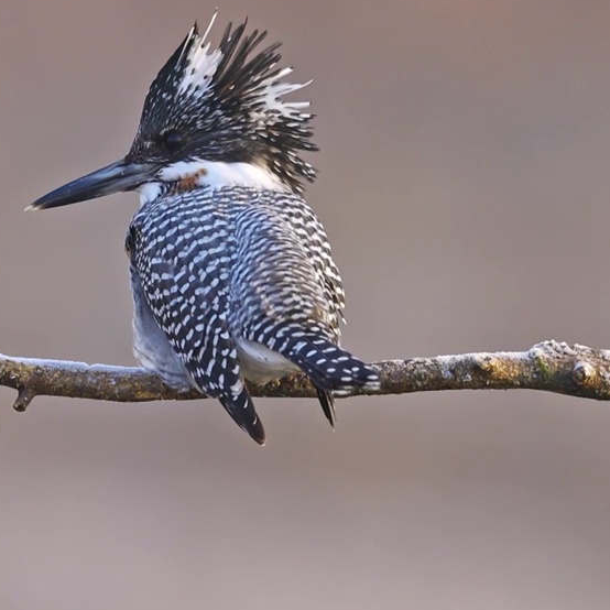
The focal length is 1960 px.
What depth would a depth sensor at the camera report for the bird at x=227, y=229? 1.26 m
